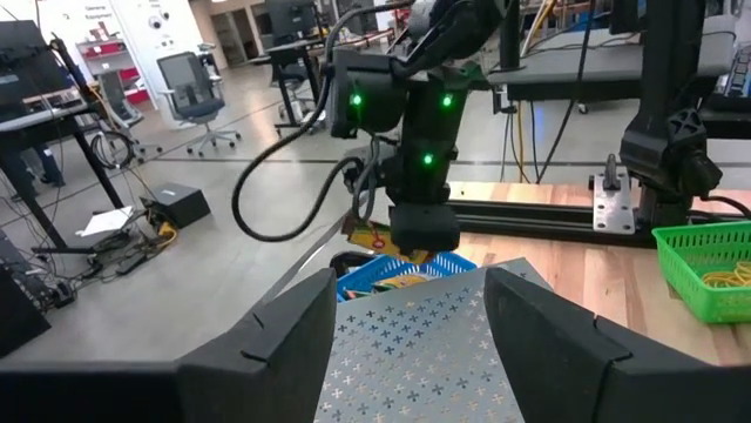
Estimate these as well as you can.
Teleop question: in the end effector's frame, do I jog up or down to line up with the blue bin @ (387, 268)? down
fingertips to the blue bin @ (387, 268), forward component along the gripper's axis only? 37.0 cm
